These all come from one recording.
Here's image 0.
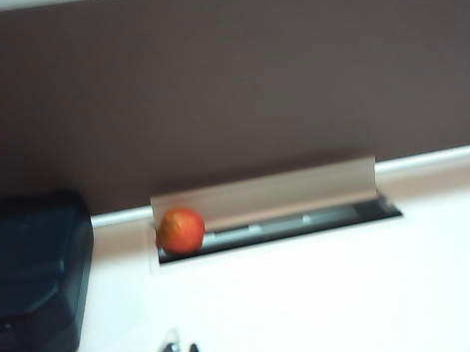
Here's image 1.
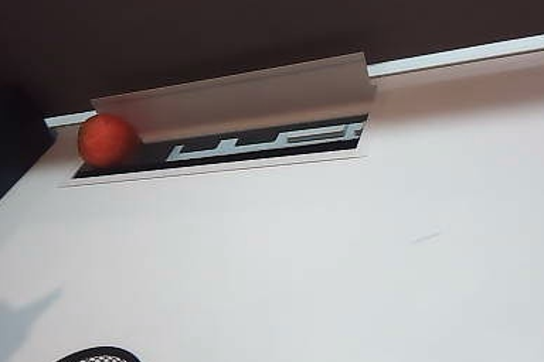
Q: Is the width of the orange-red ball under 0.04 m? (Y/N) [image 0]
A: N
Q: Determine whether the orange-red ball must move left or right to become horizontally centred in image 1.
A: right
